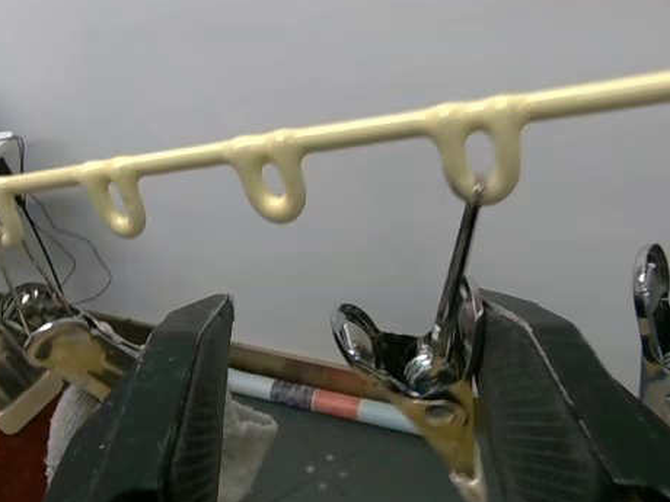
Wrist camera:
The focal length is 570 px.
greater camera distance (the surface at (500, 383), the surface at (181, 431)):
The surface at (500, 383)
depth of the surface at (590, 454):
6 cm
the surface at (25, 389) or the surface at (143, 422) farther away:
The surface at (25, 389)
distance camera to the surface at (171, 374):
7 cm
range to the surface at (191, 387):
7 cm
